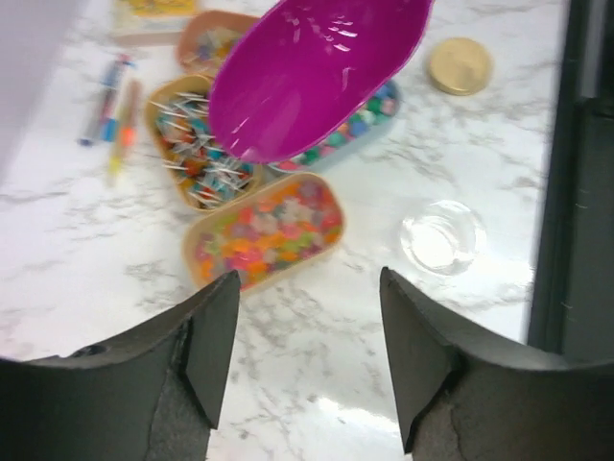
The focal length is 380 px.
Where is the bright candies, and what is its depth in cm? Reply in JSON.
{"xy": [270, 231], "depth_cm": 45.1}
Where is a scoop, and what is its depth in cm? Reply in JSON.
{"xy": [317, 72], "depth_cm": 17.2}
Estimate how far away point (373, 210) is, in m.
0.470
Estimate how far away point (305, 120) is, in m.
0.170
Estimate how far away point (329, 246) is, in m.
0.443
